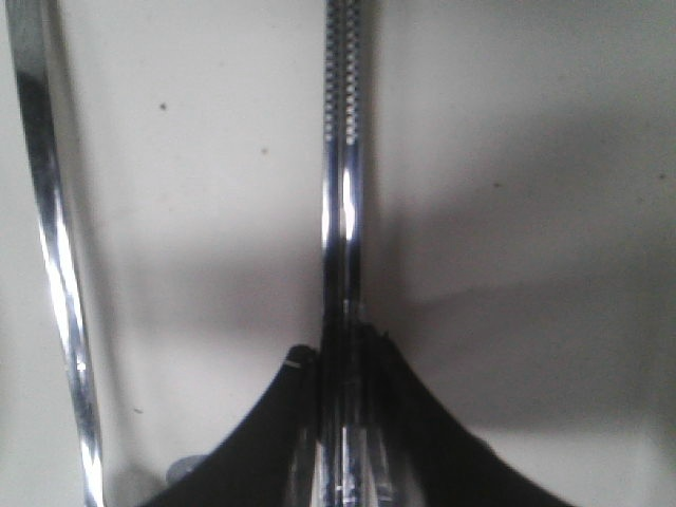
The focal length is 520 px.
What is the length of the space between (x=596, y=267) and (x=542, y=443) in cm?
4.6

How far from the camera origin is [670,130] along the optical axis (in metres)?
0.11

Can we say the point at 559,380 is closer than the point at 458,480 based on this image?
No

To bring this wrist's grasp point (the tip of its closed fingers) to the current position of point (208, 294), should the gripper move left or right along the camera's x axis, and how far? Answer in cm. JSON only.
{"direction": "left", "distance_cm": 3.4}

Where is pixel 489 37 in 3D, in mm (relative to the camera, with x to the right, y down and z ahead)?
(31, -41, 106)

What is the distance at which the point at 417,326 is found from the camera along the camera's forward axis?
0.409 feet

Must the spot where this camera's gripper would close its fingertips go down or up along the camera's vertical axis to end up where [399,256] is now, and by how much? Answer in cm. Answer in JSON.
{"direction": "up", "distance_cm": 2.8}

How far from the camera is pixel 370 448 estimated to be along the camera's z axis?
108 millimetres

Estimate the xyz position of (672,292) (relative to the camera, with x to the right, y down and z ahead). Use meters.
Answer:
(0.074, 0.011, 0.115)

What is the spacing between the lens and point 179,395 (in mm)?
138

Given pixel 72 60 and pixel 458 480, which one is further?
pixel 72 60

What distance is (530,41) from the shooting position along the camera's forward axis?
0.10 m

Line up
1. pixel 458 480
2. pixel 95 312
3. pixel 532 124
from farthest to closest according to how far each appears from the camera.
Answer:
pixel 95 312 > pixel 532 124 > pixel 458 480

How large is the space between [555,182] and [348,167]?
1.75 inches

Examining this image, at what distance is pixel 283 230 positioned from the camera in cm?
12.3

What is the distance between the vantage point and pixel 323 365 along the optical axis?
125mm

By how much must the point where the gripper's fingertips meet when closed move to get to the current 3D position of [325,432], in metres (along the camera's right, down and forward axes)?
(-0.005, 0.016, 0.013)

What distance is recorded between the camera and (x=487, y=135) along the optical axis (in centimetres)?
11.1

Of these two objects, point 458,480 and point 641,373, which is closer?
point 458,480

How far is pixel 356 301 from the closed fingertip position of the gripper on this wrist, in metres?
0.02

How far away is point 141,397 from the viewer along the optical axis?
0.457ft

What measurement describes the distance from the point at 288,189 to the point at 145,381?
0.07 meters

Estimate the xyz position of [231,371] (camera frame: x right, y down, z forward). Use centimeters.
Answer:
(-2.6, 3.3, 13.4)

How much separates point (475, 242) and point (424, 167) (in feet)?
0.07

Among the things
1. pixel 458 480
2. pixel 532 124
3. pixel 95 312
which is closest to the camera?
pixel 458 480

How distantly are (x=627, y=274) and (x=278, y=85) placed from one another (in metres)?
0.09

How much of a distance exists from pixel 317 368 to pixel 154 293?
47mm
